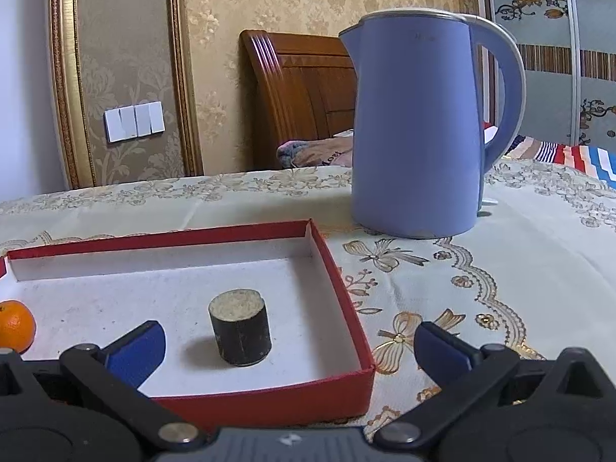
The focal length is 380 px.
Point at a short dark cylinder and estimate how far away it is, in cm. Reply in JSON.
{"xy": [240, 328], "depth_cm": 20.3}
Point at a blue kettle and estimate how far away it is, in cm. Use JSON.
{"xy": [422, 129], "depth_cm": 34.1}
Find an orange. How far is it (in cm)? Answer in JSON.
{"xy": [9, 325], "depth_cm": 21.0}
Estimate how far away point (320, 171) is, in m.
0.623
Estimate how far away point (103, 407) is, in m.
0.063
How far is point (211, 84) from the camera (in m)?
1.147
